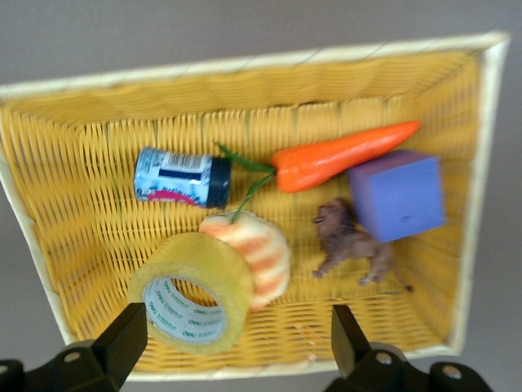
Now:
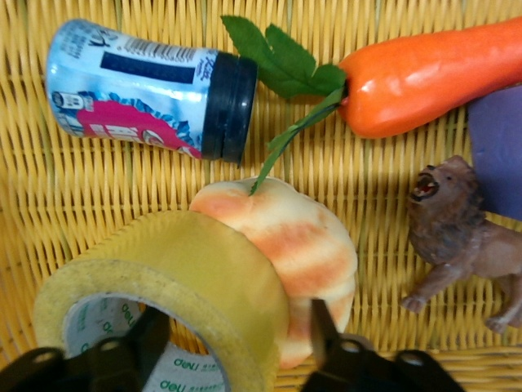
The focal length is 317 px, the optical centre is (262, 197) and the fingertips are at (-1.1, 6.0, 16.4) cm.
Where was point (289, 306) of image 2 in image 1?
[253, 278]
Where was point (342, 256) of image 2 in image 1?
[279, 252]
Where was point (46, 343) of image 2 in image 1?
[133, 301]
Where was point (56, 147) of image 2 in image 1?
[122, 198]
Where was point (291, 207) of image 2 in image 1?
[252, 229]
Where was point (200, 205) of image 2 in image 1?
[205, 229]
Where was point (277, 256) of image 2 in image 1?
[246, 254]
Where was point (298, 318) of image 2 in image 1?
[259, 284]
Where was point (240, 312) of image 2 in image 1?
[229, 282]
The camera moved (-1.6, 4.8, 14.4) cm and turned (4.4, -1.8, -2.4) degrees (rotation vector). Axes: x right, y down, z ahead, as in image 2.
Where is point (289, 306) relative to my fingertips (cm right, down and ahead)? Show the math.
Match in image 1: (253, 278)
Lens distortion: small
Without the rotation = (253, 278) rotated by (-4.4, 1.8, 2.4) degrees = (259, 304)
Parallax in x = 259 - 289 = -30 px
Pixels from centre = 259 - 262 = -3 px
Depth = (focal length * move right - pixels from centre * move ahead) / parallax = (317 * (-1.6) - (-3) * 14.4) / (-30) = (-507.2 - (-43.2)) / (-30) = -464 / (-30) = 15.5 cm
Right of the camera = (x - centre x) * depth / focal length = (289 - 262) * 15.5 / 317 = 1.3 cm
Down from the camera = (y - centre y) * depth / focal length = (306 - 197) * 15.5 / 317 = 5.3 cm
From the fingertips = (right, down, depth) - fingertips = (1.3, 5.3, 15.5) - (-1.1, 6.0, 16.4) = (2.4, -0.7, -0.9) cm
Would closing now pinch that exact spot? maybe
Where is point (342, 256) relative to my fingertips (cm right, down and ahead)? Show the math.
Match in image 1: (279, 252)
Lens distortion: small
Without the rotation = (279, 252) rotated by (-4.4, 1.8, 2.4) degrees = (286, 278)
Parallax in x = 286 - 342 = -56 px
Pixels from centre = 286 - 262 = 24 px
Depth = (focal length * move right - pixels from centre * move ahead) / parallax = (317 * (-1.6) - 24 * 14.4) / (-56) = (-507.2 - 345.6) / (-56) = -852.8 / (-56) = 15.2 cm
Right of the camera = (x - centre x) * depth / focal length = (342 - 262) * 15.2 / 317 = 3.8 cm
Down from the camera = (y - centre y) * depth / focal length = (256 - 197) * 15.2 / 317 = 2.8 cm
From the fingertips = (right, down, depth) - fingertips = (3.8, 2.8, 15.2) - (-1.1, 6.0, 16.4) = (4.9, -3.2, -1.2) cm
Would closing now pinch that exact spot? no
